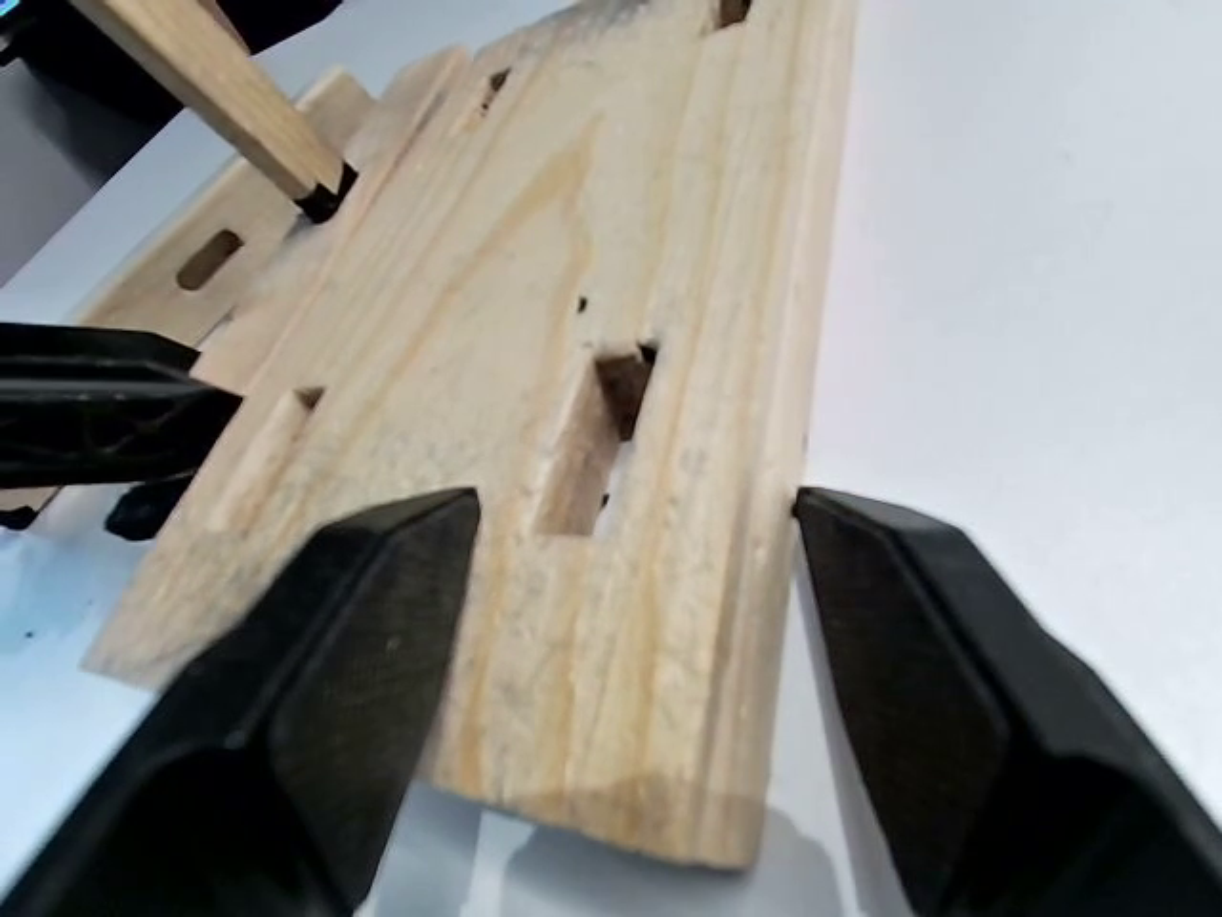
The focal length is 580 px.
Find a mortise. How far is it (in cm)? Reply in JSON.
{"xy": [226, 243], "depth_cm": 25.3}
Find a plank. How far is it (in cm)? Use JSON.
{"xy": [176, 39], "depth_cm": 15.8}
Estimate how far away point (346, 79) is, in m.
0.262
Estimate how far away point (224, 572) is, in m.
0.127
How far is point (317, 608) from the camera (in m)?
0.061
